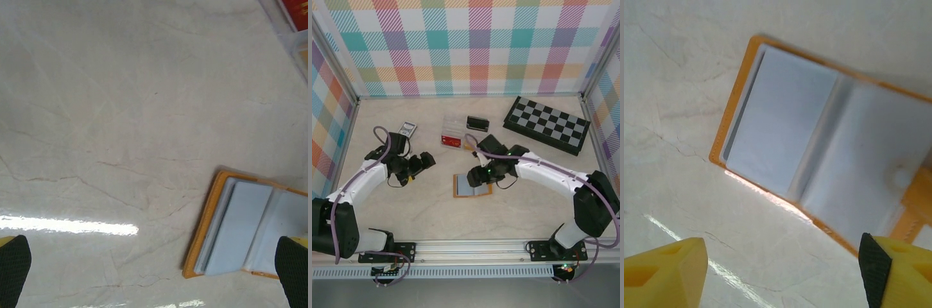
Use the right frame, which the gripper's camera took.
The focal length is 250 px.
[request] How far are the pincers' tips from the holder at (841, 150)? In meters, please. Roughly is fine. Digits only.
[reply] 0.09
